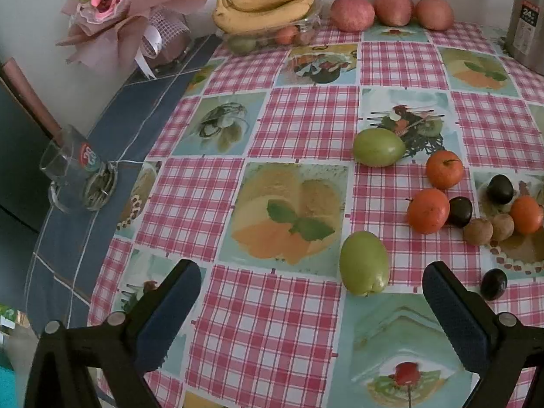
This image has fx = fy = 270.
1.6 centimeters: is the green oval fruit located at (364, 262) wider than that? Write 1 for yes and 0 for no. 1
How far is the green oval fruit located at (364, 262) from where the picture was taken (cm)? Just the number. 18.9
